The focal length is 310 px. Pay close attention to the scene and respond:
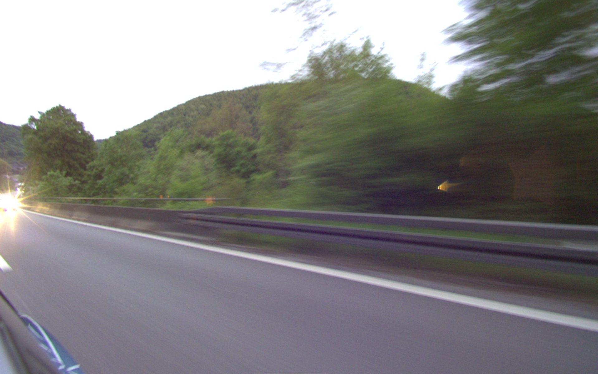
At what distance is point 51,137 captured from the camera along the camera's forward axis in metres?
55.6

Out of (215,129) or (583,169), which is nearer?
(583,169)

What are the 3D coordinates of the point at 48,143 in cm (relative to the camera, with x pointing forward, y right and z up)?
(5362, -4251, 708)

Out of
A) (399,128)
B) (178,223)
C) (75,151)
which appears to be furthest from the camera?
(75,151)

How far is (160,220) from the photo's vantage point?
10.8 m

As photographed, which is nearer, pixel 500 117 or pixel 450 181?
pixel 500 117

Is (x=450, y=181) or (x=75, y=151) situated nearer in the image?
(x=450, y=181)

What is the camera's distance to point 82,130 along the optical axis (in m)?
57.2

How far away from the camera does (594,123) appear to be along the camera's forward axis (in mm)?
6330

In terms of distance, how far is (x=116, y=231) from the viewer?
1167 cm

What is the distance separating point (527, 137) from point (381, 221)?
495 cm

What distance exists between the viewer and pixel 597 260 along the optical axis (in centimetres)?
365

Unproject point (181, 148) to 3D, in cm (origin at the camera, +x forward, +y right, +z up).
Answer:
(5246, -1911, 620)

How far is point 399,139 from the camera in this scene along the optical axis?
9317 millimetres

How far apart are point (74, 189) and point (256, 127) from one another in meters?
35.2

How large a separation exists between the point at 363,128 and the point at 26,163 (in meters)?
63.0

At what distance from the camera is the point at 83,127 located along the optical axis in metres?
58.6

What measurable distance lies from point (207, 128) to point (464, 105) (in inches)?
1988

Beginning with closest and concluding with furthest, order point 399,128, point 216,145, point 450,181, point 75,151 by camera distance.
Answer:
point 450,181 < point 399,128 < point 216,145 < point 75,151

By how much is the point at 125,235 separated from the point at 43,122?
2421 inches

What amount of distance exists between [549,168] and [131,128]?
197 feet

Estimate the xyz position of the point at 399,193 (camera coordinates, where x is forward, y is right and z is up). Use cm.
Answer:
(930, 314, -20)

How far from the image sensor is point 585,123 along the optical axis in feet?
21.6
